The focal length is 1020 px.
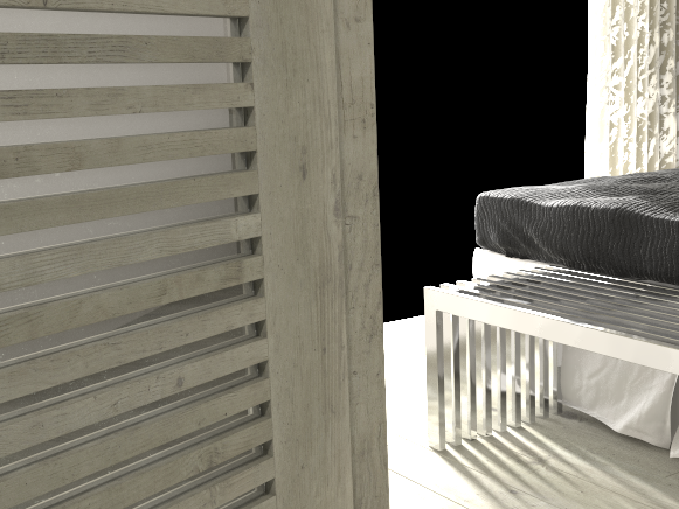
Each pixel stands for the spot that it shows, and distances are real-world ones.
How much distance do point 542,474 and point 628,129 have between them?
3109 millimetres

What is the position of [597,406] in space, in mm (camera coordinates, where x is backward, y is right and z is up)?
(-3589, 923, -545)

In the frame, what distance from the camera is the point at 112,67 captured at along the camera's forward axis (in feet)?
4.45

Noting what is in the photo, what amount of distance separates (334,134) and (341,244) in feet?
0.61

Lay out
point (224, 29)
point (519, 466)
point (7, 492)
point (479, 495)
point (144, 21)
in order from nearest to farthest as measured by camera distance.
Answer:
point (7, 492) → point (144, 21) → point (224, 29) → point (479, 495) → point (519, 466)

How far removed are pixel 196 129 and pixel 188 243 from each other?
0.17 m

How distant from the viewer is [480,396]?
3.55 m

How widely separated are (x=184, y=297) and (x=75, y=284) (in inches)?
6.9

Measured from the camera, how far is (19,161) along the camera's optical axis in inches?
48.4

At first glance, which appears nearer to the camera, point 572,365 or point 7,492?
point 7,492

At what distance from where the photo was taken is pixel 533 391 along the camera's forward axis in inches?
144

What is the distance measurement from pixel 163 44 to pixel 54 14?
0.16 metres

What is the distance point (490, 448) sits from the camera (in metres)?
3.43

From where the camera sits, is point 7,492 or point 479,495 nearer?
point 7,492

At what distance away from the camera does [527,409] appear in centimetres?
366

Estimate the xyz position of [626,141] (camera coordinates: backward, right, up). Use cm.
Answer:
(-578, 166, 65)

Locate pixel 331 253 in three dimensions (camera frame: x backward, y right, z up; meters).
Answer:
(-1.72, -0.01, 0.00)

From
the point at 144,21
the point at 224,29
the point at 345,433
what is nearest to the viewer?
the point at 144,21

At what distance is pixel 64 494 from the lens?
1344 mm

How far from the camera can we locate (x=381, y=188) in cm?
514

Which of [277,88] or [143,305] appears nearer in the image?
[143,305]

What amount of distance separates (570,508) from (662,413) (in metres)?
0.58

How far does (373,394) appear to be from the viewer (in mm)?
1843
